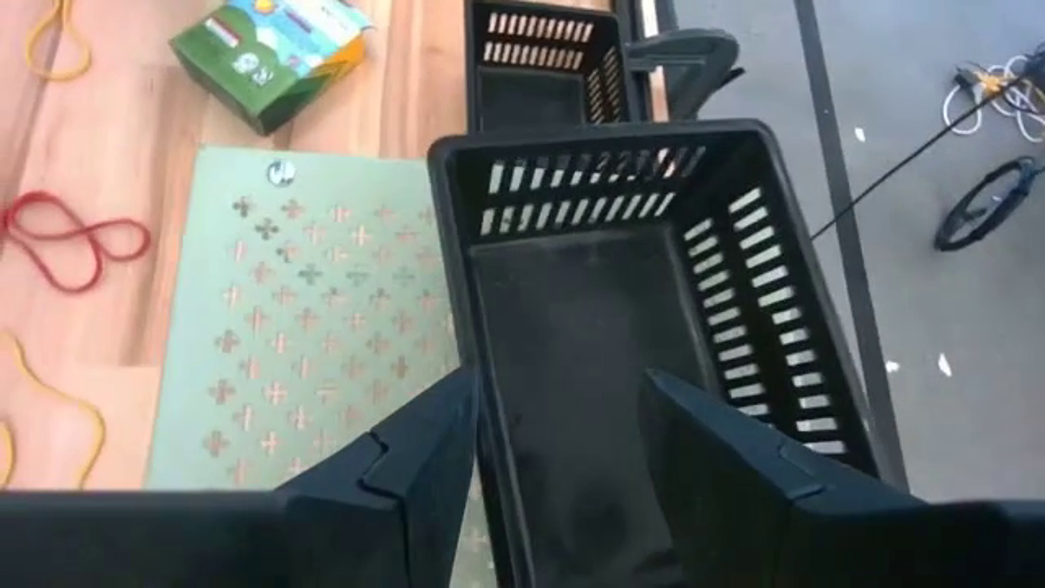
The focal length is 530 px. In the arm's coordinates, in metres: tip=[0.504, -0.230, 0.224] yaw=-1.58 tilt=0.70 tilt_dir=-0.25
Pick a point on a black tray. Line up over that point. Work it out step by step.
Black tray: pixel (629, 252)
Spot straight below the gripper: (460, 443)
Offset right in the picture ≈ 0.049 m
Offset up in the picture ≈ 0.067 m
Picture right, in the arm's axes = (cos(yaw), sin(yaw)) = (cos(-1.58), sin(-1.58)) = (-0.009, -1.000)
Picture up, in the arm's axes = (-sin(yaw), cos(yaw)) = (1.000, -0.009)
Move = offset right × picture right + offset up × picture up = 0.049 × (-0.009, -1.000) + 0.067 × (1.000, -0.009) = (0.067, -0.050) m
Target = tip + move = (0.504, -0.230) + (0.067, -0.050) = (0.571, -0.280) m
Distance to move = √(0.067² + (-0.050)²) = 0.084 m
Lined up before moving (within 0.02 m)? 0.084 ≥ 0.02, so no
